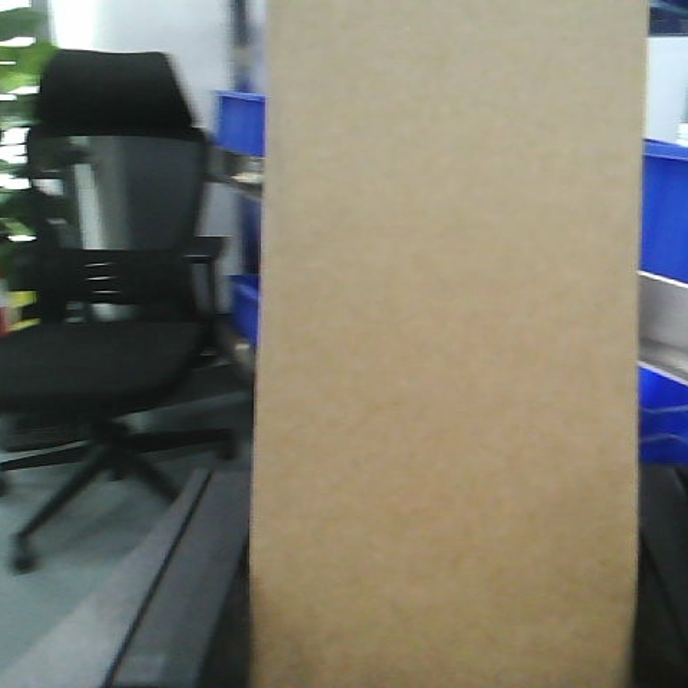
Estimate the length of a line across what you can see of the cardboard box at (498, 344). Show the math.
Physical size ≈ 4.5 cm
Edge pixels: (261, 340), (637, 347)
Apparent size = sqrt((637 - 261)^2 + (347 - 340)^2) = 376 px
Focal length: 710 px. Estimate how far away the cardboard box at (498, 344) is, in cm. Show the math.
Distance from the camera = focal length * physical size / apparent size = 710 * 4.5 / 376 = 8.5 cm
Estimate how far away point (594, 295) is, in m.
0.085
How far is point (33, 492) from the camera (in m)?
2.217
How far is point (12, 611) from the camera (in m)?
1.743
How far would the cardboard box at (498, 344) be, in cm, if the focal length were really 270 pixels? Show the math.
Distance from the camera = focal length * physical size / apparent size = 270 * 4.5 / 376 = 3.2 cm
